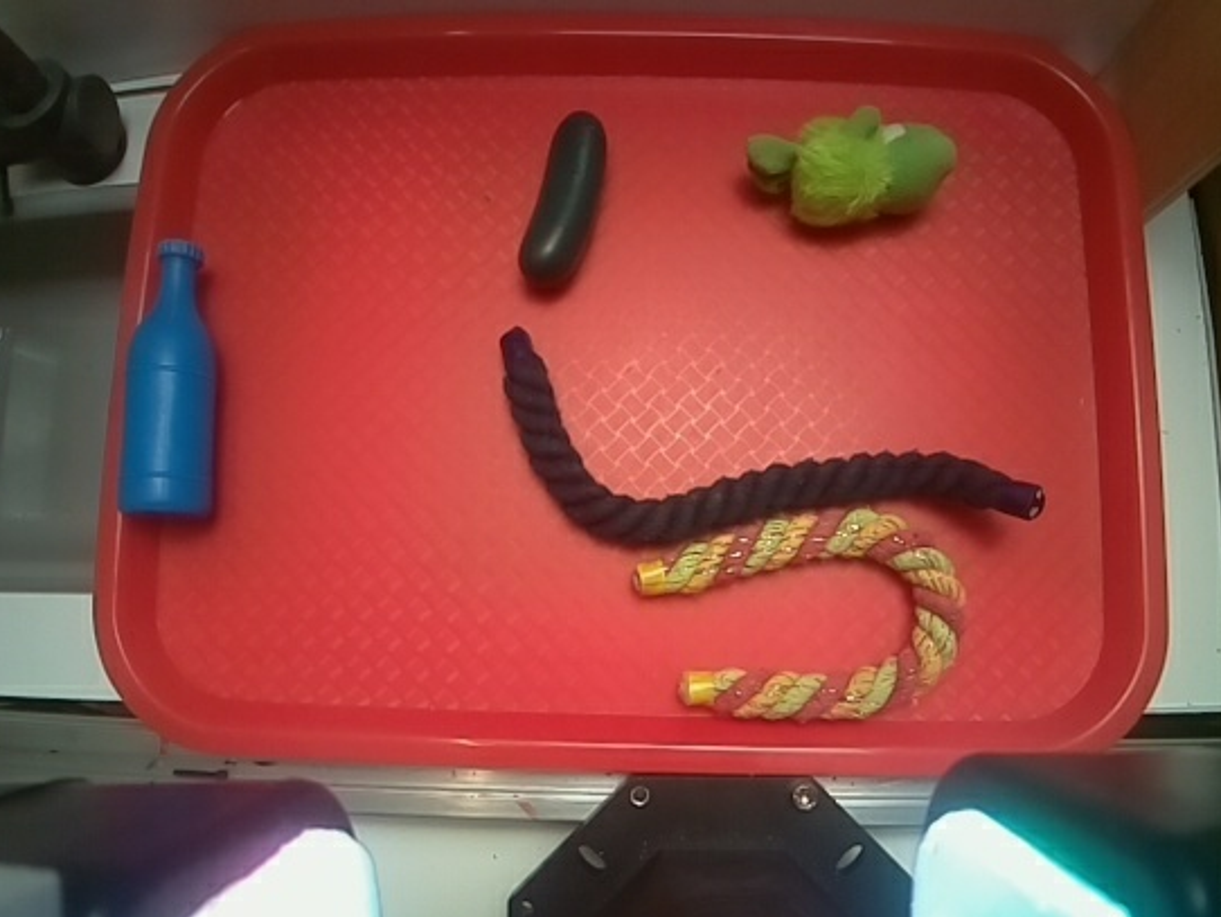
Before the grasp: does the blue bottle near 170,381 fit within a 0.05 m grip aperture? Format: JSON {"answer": true}
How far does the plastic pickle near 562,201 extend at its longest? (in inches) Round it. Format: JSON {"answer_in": 3}
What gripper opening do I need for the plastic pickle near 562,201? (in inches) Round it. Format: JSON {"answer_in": 1}
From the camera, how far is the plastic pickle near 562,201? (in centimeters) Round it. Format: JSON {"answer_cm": 29}
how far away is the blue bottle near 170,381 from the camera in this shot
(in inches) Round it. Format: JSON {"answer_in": 11}
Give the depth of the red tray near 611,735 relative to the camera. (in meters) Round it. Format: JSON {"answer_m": 0.27}
